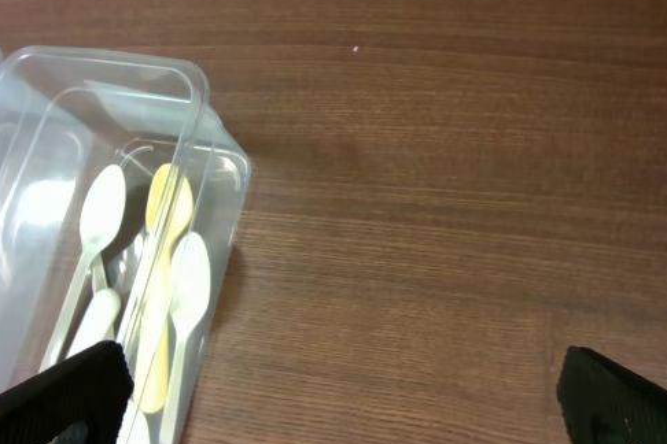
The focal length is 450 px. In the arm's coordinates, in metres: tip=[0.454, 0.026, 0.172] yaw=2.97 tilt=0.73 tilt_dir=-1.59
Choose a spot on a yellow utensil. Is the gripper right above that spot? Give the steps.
Yellow utensil: pixel (150, 381)
Going straight down, the gripper lands at: (384, 348)
Gap right in the image ≈ -0.144 m
Gap up in the image ≈ -0.022 m
Image right, in the arm's axes = (cos(yaw), sin(yaw)) = (cos(2.97), sin(2.97)) = (-0.985, 0.171)
Image up, in the arm's axes = (-sin(yaw), cos(yaw)) = (-0.171, -0.985)
Move = gap right × image right + gap up × image up = -0.144 × (-0.985, 0.171) + (-0.022) × (-0.171, -0.985) = (0.146, -0.003) m
Goal = tip + move = (0.454, 0.026) + (0.146, -0.003) = (0.600, 0.023) m
Distance to move = √(0.146² + (-0.003)²) = 0.146 m
Lined up (within 0.02 m)? 0.146 ≥ 0.02, so no
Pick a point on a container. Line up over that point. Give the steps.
Container: pixel (87, 110)
Going straight down, the gripper lands at: (384, 348)
Gap right in the image ≈ -0.196 m
Gap up in the image ≈ 0.151 m
Image right, in the arm's axes = (cos(yaw), sin(yaw)) = (cos(2.97), sin(2.97)) = (-0.985, 0.171)
Image up, in the arm's axes = (-sin(yaw), cos(yaw)) = (-0.171, -0.985)
Move = gap right × image right + gap up × image up = -0.196 × (-0.985, 0.171) + 0.151 × (-0.171, -0.985) = (0.167, -0.182) m
Goal = tip + move = (0.454, 0.026) + (0.167, -0.182) = (0.621, -0.156) m
Distance to move = √(0.167² + (-0.182)²) = 0.247 m
Lined up already (within 0.02 m)? 0.247 ≥ 0.02, so no
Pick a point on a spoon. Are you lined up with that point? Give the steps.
Spoon: pixel (104, 199)
Going straight down, the gripper lands at: (384, 348)
Gap right in the image ≈ -0.188 m
Gap up in the image ≈ 0.094 m
Image right, in the arm's axes = (cos(yaw), sin(yaw)) = (cos(2.97), sin(2.97)) = (-0.985, 0.171)
Image up, in the arm's axes = (-sin(yaw), cos(yaw)) = (-0.171, -0.985)
Move = gap right × image right + gap up × image up = -0.188 × (-0.985, 0.171) + 0.094 × (-0.171, -0.985) = (0.169, -0.125) m
Goal = tip + move = (0.454, 0.026) + (0.169, -0.125) = (0.623, -0.099) m
Distance to move = √(0.169² + (-0.125)²) = 0.210 m
Lined up (within 0.02 m)? 0.210 ≥ 0.02, so no
